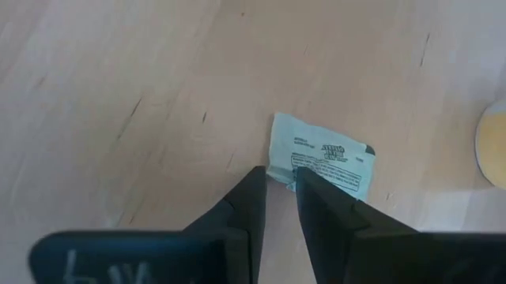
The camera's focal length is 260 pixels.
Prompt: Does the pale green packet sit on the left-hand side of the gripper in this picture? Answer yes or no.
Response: no

